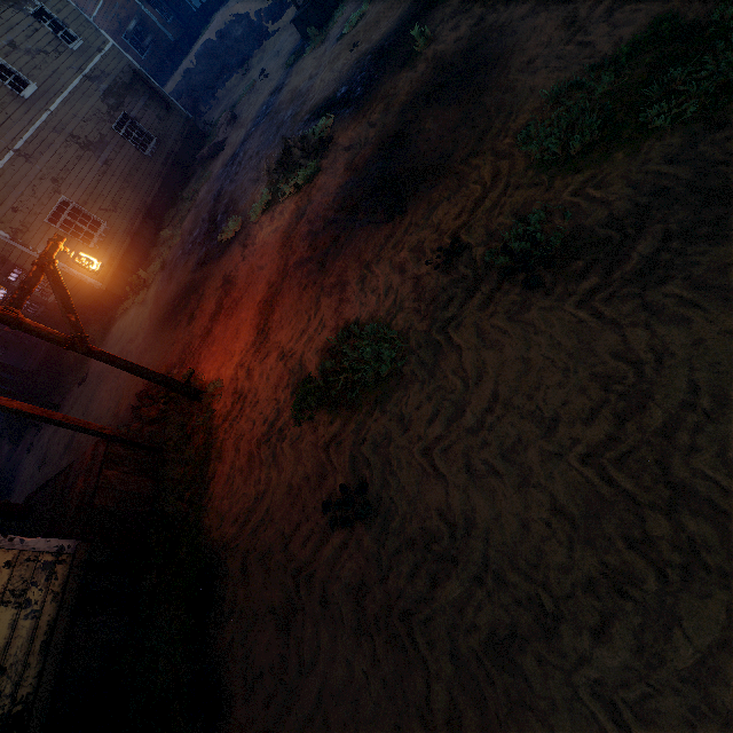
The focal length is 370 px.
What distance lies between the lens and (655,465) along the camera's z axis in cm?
252

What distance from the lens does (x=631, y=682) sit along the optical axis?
2.15 m

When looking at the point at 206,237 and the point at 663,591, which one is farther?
the point at 206,237

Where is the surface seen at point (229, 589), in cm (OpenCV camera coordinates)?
(-165, 269, 443)

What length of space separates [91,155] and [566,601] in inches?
802

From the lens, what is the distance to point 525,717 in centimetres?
237

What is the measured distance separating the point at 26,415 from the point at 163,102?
19.9 meters

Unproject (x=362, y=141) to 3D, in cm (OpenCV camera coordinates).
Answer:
(-8, -466, 759)

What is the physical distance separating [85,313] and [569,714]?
19315mm

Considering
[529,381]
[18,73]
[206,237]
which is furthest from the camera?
[18,73]

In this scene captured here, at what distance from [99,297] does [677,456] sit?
17928 millimetres

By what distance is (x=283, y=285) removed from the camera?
704 centimetres

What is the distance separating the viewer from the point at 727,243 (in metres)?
2.82

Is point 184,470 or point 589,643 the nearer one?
point 589,643

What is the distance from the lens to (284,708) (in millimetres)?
3398

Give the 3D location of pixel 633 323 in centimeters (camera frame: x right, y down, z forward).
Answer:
(217, -35, 298)

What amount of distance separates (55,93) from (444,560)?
21.1 metres

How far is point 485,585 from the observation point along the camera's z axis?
2.82 m

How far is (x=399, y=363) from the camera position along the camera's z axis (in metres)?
4.30

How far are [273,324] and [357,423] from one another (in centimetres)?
315

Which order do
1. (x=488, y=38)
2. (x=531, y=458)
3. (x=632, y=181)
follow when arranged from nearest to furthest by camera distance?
(x=531, y=458) → (x=632, y=181) → (x=488, y=38)

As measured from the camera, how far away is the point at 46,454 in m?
12.2

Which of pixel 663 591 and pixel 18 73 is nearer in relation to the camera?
pixel 663 591
